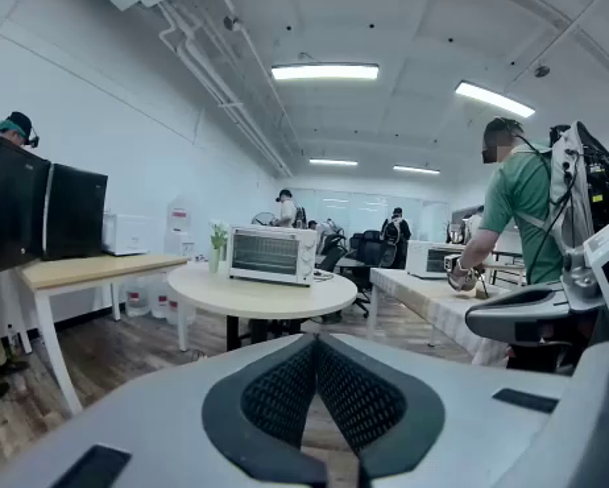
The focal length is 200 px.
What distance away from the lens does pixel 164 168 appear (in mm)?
2319

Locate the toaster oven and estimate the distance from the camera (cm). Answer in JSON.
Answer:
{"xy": [273, 256], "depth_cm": 101.5}

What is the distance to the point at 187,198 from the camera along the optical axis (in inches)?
110.34

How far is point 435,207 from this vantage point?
19.334 feet

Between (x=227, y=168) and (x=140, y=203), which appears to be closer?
(x=140, y=203)

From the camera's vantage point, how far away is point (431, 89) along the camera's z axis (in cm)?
291.8

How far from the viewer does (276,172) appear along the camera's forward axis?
6608 millimetres

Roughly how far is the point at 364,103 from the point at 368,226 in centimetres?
362.5

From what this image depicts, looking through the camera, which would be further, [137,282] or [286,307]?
[137,282]

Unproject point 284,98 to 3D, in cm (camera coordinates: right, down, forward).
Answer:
(-52.4, -340.7, 403.3)

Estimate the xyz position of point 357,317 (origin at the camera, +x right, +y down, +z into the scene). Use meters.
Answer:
(0.764, 1.071, 2.748)

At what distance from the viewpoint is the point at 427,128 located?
4.450 meters

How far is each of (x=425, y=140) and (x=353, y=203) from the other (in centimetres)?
306.0

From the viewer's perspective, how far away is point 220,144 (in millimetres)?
3491

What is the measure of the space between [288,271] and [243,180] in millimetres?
4211

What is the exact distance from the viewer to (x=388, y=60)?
2.443m

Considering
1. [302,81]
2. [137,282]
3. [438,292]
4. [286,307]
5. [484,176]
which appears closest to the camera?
[286,307]

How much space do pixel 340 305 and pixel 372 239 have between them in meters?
2.456
